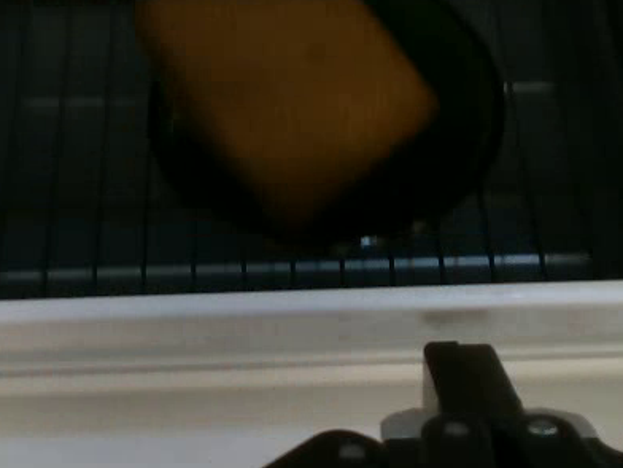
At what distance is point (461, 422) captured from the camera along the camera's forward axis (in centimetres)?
13.8

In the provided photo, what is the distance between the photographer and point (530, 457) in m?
0.130

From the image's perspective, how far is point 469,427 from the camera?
0.136 meters

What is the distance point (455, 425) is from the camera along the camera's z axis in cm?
13.7

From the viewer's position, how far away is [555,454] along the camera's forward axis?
13.1cm
